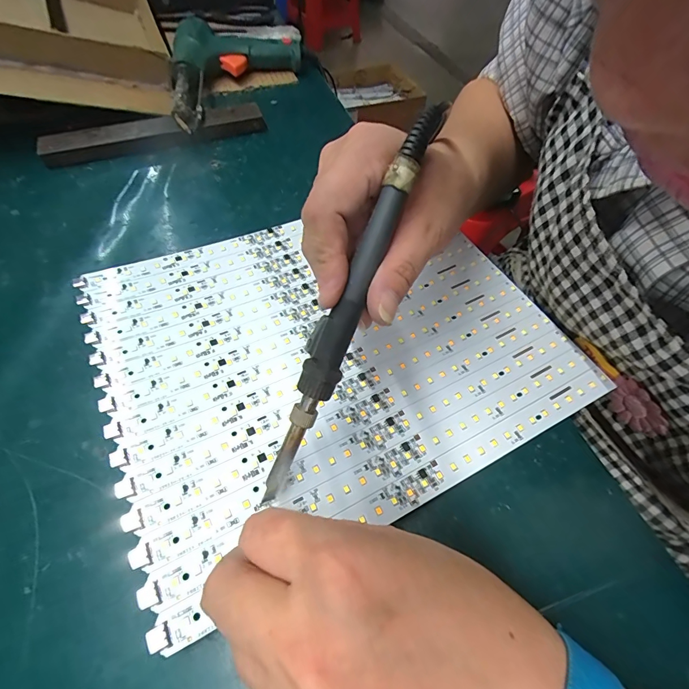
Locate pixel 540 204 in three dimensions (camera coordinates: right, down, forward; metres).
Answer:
(0.129, -0.092, 0.249)

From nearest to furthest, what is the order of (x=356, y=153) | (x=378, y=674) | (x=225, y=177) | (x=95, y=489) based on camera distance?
(x=378, y=674) → (x=356, y=153) → (x=95, y=489) → (x=225, y=177)

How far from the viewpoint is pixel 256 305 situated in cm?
27.2

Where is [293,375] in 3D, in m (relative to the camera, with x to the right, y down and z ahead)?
(-0.033, 0.020, 0.242)

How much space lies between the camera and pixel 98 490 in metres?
0.208

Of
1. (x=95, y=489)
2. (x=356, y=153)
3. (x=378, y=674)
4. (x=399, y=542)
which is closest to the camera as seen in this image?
(x=378, y=674)

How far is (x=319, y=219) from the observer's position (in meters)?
0.165

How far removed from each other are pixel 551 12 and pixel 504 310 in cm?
17.7

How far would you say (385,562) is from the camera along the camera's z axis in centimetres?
11.5

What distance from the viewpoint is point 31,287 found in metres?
0.286

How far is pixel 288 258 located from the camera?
30.0cm

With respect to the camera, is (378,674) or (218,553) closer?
(378,674)

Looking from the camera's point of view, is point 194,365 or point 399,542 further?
point 194,365

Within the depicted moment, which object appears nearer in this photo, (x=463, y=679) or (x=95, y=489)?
(x=463, y=679)

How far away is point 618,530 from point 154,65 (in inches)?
22.52

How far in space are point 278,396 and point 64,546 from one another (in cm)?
13.2

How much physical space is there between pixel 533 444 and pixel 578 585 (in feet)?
0.233

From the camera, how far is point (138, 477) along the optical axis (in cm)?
19.9

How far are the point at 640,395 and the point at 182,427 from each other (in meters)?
0.271

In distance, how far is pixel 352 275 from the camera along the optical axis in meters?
0.176

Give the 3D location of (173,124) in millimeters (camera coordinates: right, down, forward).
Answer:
(-170, -220, 378)

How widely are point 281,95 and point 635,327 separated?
1.451 ft

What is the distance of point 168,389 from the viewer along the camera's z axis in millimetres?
229
